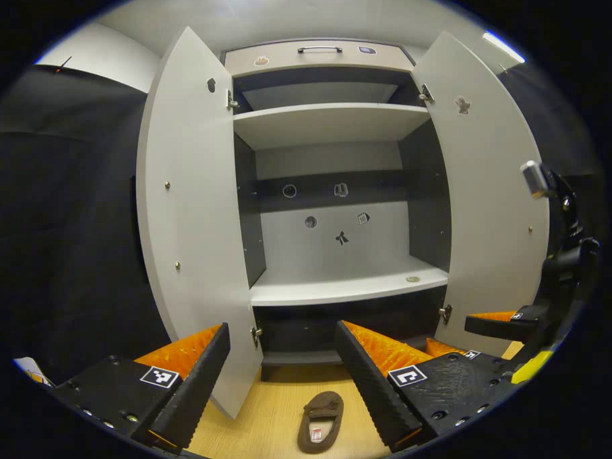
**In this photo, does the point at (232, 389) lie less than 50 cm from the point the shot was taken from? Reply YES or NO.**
YES

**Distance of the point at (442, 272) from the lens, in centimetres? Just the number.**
45.0

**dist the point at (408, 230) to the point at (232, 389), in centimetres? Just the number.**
70.3

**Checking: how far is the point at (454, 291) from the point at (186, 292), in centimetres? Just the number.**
51.3

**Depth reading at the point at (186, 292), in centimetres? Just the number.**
21.8

